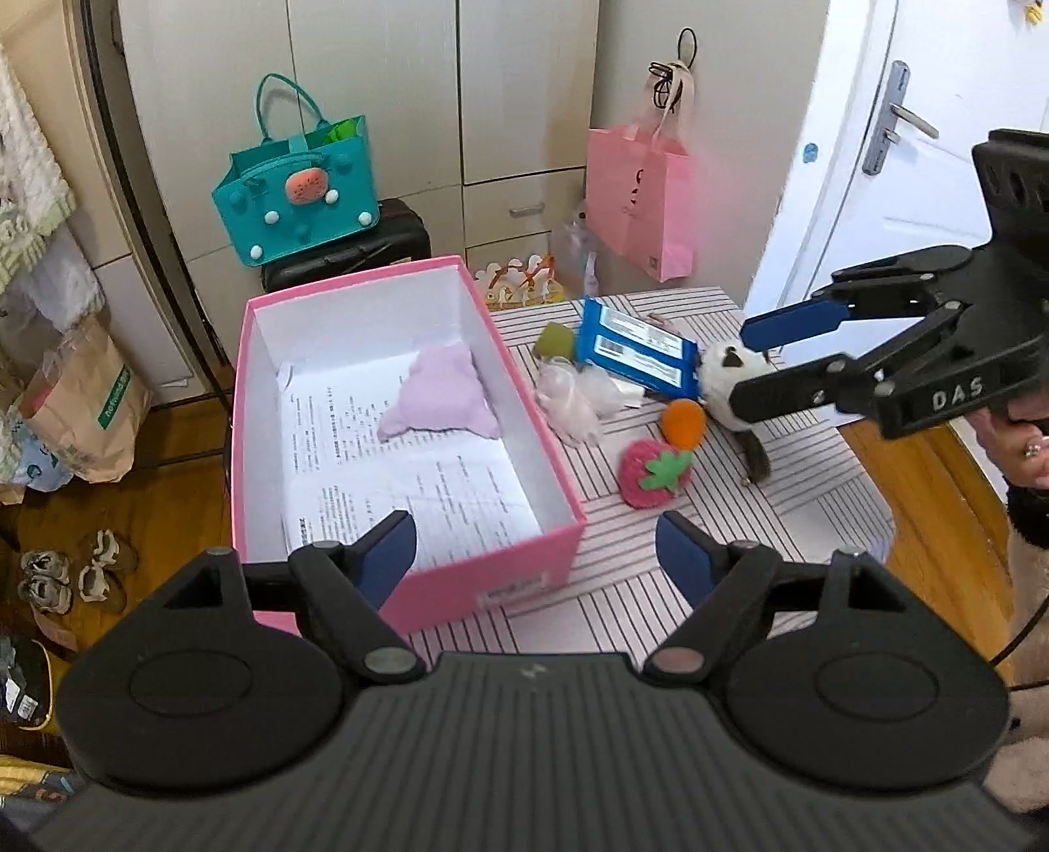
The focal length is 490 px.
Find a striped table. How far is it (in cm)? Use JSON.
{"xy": [655, 597], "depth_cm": 34.5}
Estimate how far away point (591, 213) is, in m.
1.08
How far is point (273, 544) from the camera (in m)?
0.30
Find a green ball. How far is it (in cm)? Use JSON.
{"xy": [554, 341], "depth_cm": 48.4}
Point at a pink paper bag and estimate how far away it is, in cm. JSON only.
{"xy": [643, 203], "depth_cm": 89.0}
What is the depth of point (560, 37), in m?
0.90
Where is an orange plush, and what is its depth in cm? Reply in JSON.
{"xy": [684, 423], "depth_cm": 42.2}
